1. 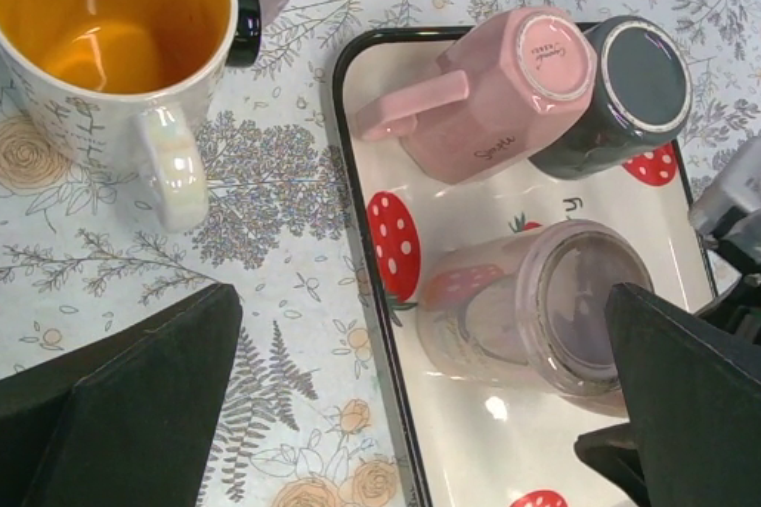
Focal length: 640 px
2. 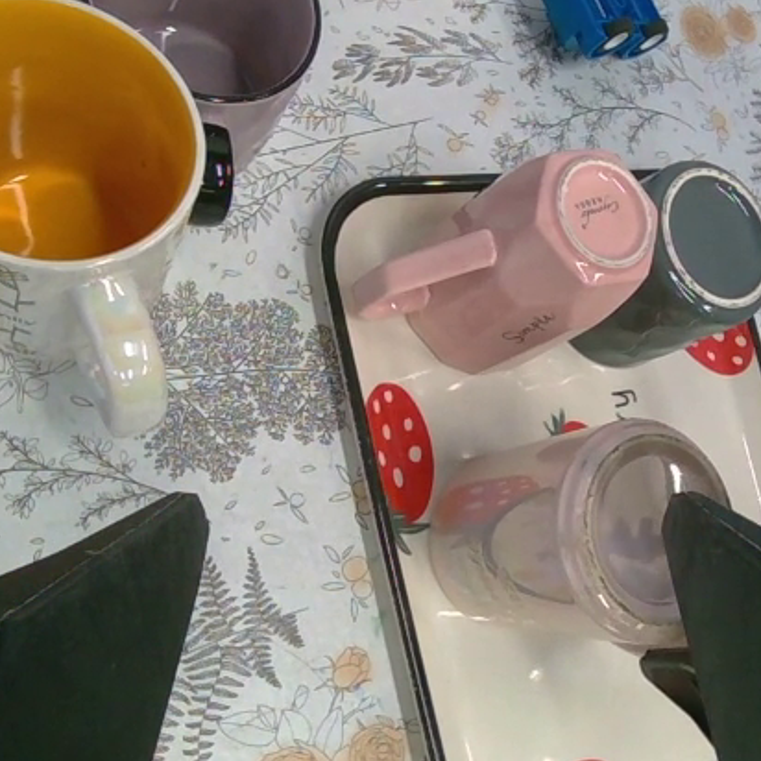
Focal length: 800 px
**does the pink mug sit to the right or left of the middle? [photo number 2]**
Right.

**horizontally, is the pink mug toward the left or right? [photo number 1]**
Right.

